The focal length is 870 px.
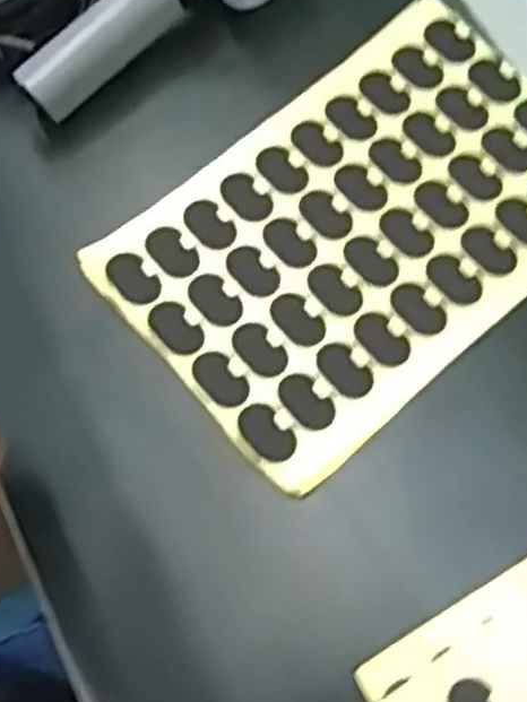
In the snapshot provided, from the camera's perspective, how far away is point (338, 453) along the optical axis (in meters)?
0.373

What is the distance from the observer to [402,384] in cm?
37.9

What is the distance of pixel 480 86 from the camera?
16.59 inches

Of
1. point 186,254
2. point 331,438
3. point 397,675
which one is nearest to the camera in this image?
point 397,675

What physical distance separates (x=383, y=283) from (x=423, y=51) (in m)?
0.128

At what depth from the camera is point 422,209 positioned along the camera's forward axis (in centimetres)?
40.5

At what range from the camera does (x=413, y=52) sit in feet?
1.416

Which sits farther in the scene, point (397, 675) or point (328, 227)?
point (328, 227)

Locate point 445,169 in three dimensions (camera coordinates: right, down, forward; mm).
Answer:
(89, -88, 411)

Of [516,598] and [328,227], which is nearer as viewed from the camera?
[516,598]

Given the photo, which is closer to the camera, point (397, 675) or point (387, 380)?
point (397, 675)

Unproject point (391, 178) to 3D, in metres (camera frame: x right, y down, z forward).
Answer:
(0.063, -0.084, 0.413)

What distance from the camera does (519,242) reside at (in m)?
0.392

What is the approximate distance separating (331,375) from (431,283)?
0.063 m

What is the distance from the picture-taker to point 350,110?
1.406 feet

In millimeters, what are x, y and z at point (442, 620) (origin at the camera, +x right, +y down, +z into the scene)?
(73, 107, 344)

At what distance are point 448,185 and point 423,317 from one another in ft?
0.224

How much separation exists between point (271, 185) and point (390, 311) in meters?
0.086

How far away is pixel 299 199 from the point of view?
416 millimetres

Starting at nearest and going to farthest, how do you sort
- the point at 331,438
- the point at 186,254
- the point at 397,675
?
the point at 397,675
the point at 331,438
the point at 186,254

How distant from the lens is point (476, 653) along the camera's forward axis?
33.9cm

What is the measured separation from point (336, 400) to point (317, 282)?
58 millimetres

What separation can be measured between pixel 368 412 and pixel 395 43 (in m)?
0.192
